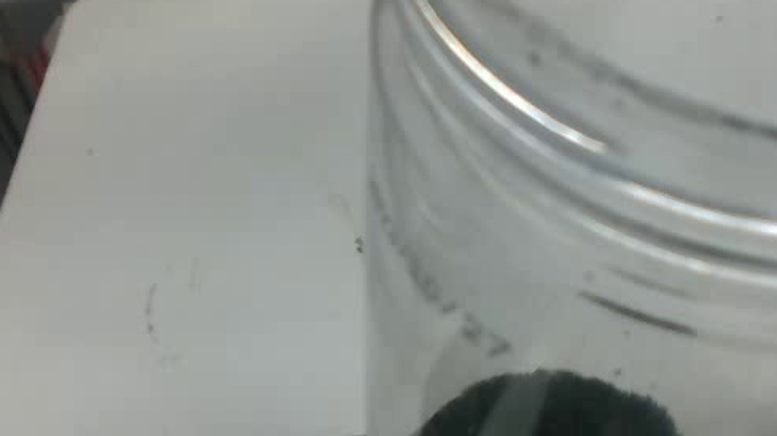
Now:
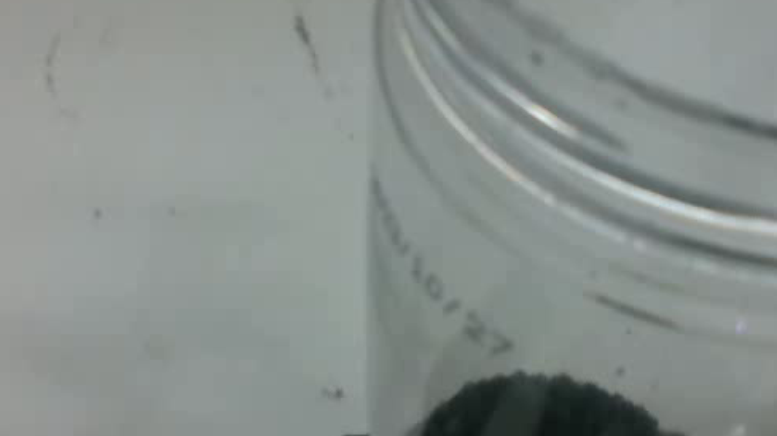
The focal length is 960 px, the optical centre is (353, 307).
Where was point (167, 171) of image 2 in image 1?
[261, 404]
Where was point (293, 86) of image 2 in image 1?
[363, 308]
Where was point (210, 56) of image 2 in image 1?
[287, 288]
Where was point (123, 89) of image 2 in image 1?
[215, 330]
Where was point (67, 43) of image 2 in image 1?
[163, 292]
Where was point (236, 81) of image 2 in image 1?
[312, 310]
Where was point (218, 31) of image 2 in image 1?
[291, 263]
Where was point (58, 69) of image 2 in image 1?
[157, 317]
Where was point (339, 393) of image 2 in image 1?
out of view
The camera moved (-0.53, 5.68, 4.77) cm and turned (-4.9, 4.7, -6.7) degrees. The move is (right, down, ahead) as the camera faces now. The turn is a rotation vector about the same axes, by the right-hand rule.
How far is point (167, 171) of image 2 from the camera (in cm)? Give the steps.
Same point in image 1: (261, 404)
Lens distortion: small
Corrected for the turn = (261, 404) rotated by (4.9, -4.7, 6.7) degrees = (175, 306)
Parallax in y = 306 − 171 = 135 px
Pixels from centre = 306 − 307 = -1 px
Depth = (focal length × move down − pixels from centre × move ahead) ÷ parallax = (960 × 5.68 − (-1) × 4.77) ÷ 135 = (5452.8 − (-4.77)) ÷ 135 = 5457.57 ÷ 135 = 40.4 cm
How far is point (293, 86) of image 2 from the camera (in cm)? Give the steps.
Same point in image 1: (363, 308)
Lens distortion: small
Corrected for the turn = (363, 308) rotated by (4.9, -4.7, 6.7) degrees = (289, 222)
Parallax in y = 222 − 86 = 136 px
Pixels from centre = 222 − 307 = -85 px
Depth = (focal length × move down − pixels from centre × move ahead) ÷ parallax = (960 × 5.68 − (-85) × 4.77) ÷ 136 = (5452.8 − (-405.45)) ÷ 136 = 5858.25 ÷ 136 = 43.1 cm
